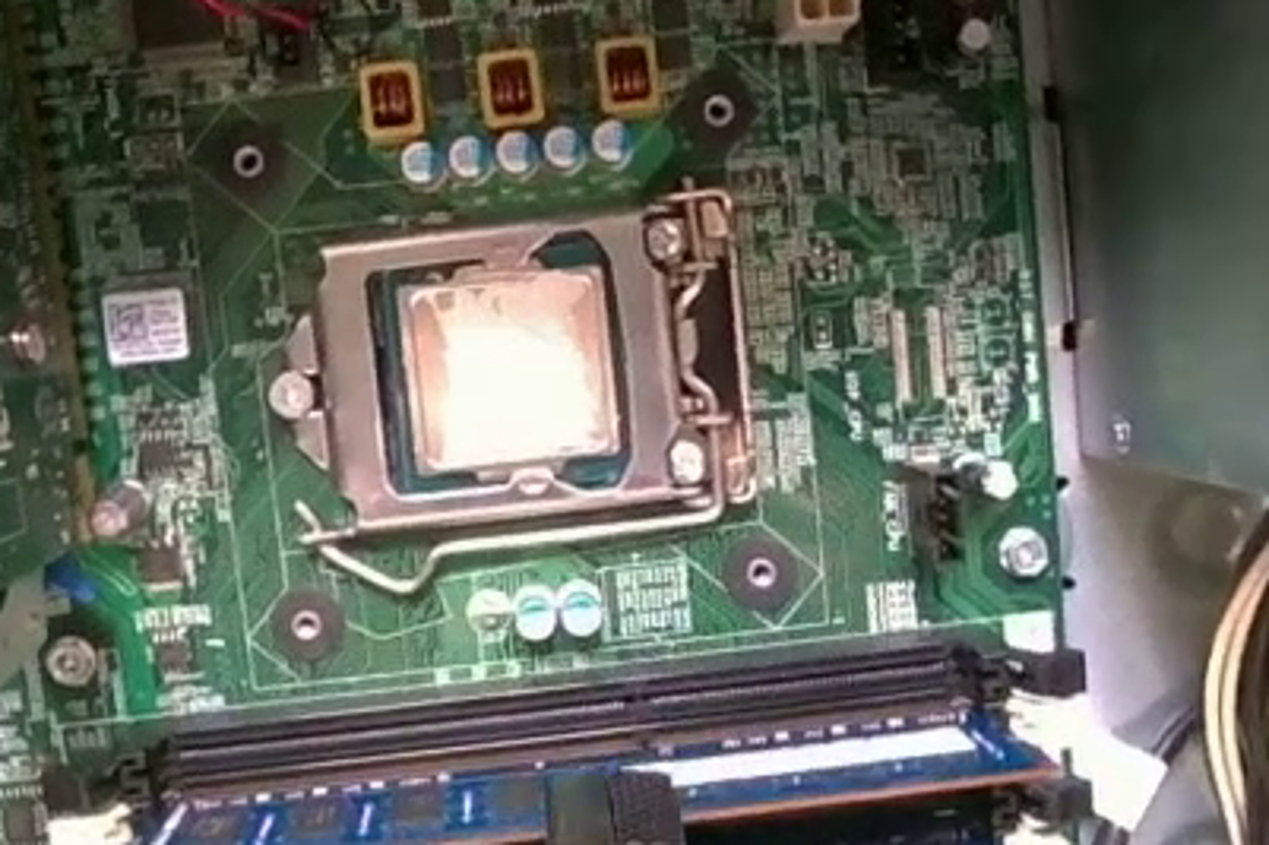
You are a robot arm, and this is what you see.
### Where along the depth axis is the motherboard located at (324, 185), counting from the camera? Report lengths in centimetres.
approximately 19.9 centimetres

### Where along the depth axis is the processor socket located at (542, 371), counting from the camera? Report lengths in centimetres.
approximately 19.8 centimetres

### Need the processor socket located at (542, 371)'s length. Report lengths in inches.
approximately 3.0 inches

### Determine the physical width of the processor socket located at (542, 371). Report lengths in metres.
approximately 0.047 metres

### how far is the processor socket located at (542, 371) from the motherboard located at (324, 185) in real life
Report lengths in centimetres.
approximately 4.6 centimetres

